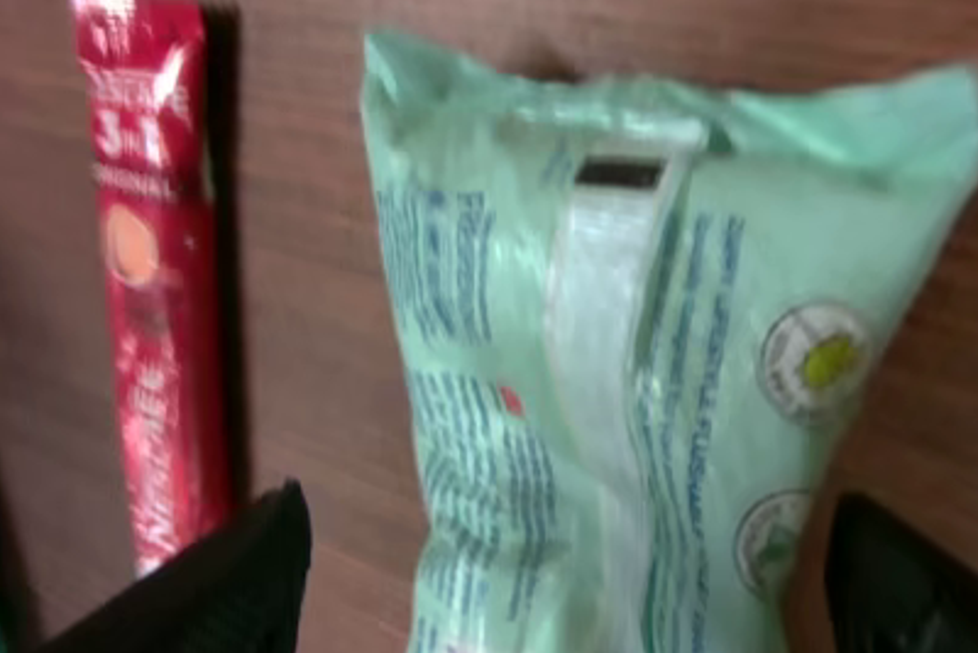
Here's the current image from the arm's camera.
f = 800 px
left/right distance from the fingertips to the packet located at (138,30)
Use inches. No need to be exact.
left: 3

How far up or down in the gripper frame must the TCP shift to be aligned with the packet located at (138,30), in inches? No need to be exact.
up: 2

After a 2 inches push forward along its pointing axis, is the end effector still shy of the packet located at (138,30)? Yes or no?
Yes

